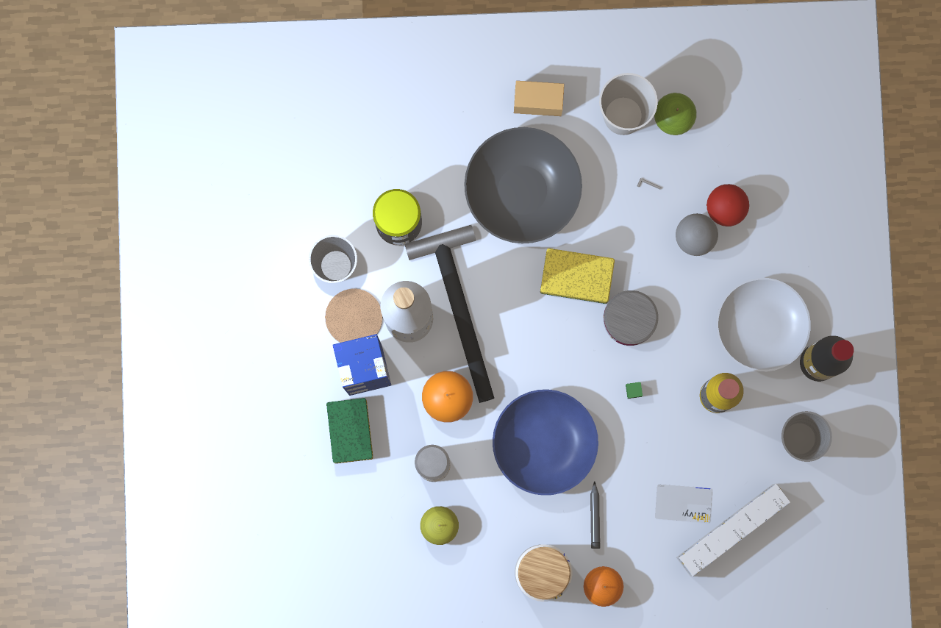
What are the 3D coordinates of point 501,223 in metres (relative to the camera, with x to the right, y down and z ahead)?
(0.048, -0.142, 3.460)

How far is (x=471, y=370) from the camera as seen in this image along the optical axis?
3.433 meters

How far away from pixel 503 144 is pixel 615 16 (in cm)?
28.0

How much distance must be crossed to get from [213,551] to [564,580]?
0.554m

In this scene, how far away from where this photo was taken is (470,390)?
3397 mm

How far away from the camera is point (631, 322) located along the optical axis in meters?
3.427

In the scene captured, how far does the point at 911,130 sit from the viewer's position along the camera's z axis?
14.432ft

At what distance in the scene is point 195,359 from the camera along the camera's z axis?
11.336 feet

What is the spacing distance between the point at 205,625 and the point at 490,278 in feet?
2.304

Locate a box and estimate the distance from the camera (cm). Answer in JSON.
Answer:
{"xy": [539, 98], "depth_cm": 344.1}

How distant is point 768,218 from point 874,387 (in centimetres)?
31.5

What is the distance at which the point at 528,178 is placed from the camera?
348.1 cm

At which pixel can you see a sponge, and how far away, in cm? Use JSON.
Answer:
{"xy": [577, 276], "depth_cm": 344.0}

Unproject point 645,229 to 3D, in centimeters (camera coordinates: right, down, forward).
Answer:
(27.8, -13.5, 347.7)

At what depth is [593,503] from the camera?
134.60 inches

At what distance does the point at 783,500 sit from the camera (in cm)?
339.1
